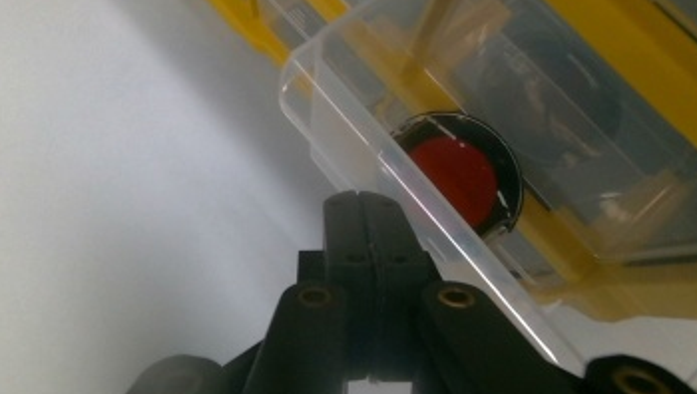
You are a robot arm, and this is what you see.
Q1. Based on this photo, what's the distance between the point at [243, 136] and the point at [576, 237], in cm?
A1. 21.6 cm.

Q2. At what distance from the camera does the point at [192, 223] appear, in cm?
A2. 28.9 cm.

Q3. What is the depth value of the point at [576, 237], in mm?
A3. 189 mm.

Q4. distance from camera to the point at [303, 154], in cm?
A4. 30.9 cm.

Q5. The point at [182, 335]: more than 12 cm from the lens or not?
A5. Yes.

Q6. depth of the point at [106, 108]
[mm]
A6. 299 mm.

